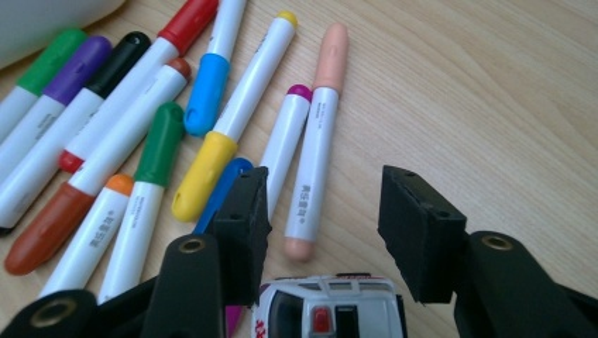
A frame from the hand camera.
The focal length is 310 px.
the marker @ (302, 221) est. width: 1.3 cm
range to the small toy car: 10.9 cm
